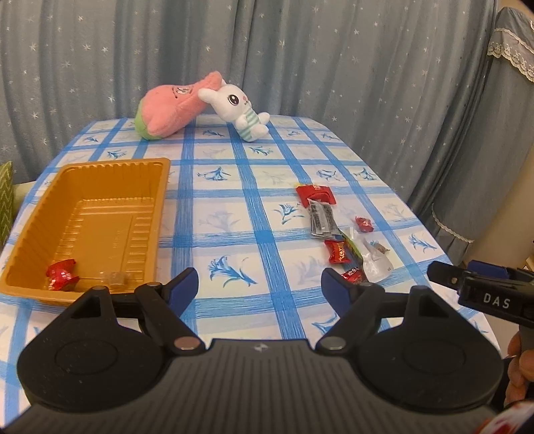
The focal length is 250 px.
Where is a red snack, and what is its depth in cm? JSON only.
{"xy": [338, 256], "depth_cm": 33.9}
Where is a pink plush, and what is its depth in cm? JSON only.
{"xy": [167, 107], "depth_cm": 50.9}
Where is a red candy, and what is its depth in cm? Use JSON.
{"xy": [364, 223], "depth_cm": 39.6}
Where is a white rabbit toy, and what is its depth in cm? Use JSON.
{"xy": [229, 101], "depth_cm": 52.4}
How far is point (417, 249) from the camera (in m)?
0.382
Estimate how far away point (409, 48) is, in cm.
75.4
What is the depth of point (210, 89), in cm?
51.7
